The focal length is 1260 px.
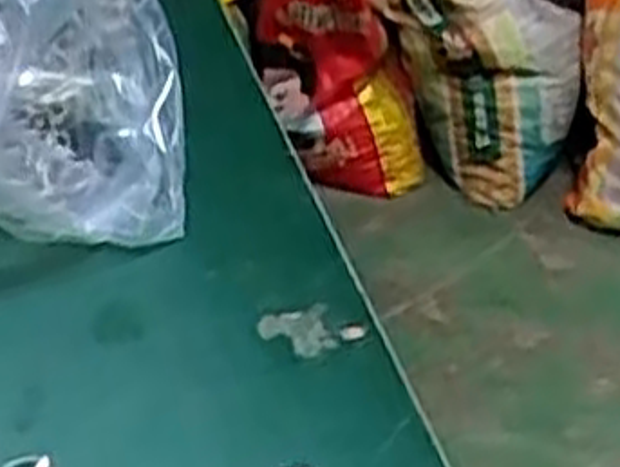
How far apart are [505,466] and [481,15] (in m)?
0.723

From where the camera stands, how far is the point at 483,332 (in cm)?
173.1

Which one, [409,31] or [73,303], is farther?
[409,31]

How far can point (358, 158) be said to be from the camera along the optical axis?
1.979m

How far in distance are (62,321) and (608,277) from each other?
1.389 metres

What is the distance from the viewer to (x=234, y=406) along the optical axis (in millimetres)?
513

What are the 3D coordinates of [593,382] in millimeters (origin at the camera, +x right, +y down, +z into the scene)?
(386, 203, 1704)

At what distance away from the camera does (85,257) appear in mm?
584

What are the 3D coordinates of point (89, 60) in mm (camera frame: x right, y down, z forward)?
(-116, -91, 665)

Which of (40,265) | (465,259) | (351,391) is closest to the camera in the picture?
(351,391)

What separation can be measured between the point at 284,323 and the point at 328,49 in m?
1.360

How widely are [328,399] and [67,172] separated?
7.07 inches

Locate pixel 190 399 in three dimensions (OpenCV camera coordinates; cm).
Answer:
(-4.8, 6.7, 51.3)

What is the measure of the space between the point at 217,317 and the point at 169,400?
0.058 metres

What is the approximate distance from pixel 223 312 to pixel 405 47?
144.0 centimetres

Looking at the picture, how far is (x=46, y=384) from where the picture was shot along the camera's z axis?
1.688 feet

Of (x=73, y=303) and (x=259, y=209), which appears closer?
(x=73, y=303)

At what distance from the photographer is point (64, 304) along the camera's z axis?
0.563m

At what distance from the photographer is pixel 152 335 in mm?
544

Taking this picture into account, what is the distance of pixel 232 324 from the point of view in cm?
55.1

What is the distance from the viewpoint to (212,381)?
52.1 centimetres

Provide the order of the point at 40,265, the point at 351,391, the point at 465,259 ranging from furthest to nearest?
1. the point at 465,259
2. the point at 40,265
3. the point at 351,391

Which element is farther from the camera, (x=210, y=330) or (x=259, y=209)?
(x=259, y=209)
